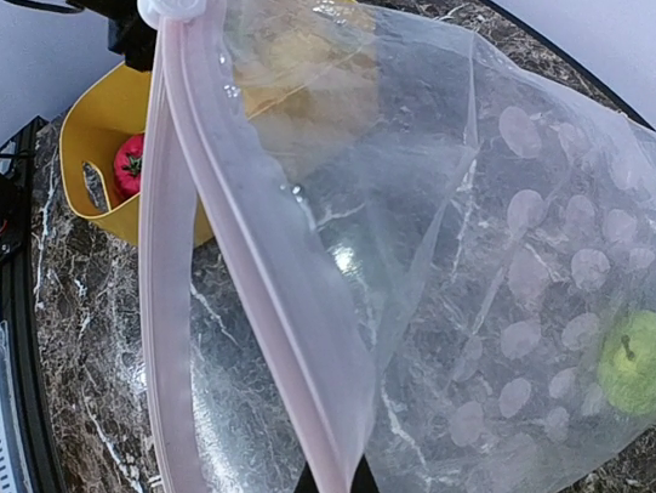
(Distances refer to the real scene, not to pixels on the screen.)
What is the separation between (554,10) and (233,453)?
0.583 meters

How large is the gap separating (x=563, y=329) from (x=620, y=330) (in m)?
0.052

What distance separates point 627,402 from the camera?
24.9cm

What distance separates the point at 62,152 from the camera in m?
0.352

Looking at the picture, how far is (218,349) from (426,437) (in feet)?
0.614

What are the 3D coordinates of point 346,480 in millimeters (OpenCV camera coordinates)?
(3, 45, 72)

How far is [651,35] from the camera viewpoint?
291 mm

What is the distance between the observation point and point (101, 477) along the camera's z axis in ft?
1.026

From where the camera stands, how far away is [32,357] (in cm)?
39.0

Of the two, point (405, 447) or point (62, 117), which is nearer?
point (405, 447)

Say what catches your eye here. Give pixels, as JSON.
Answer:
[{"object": "pink zipper", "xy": [256, 301]}]

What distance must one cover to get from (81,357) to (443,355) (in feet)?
1.166

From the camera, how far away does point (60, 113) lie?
650 millimetres

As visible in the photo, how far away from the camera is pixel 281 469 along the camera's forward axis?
0.950 feet

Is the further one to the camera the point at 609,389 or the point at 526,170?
the point at 526,170

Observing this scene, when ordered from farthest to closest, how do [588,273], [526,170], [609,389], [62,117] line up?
[62,117] → [526,170] → [588,273] → [609,389]

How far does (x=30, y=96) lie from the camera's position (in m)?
0.595

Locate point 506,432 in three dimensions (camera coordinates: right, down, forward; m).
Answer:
(0.131, 0.138, 0.267)
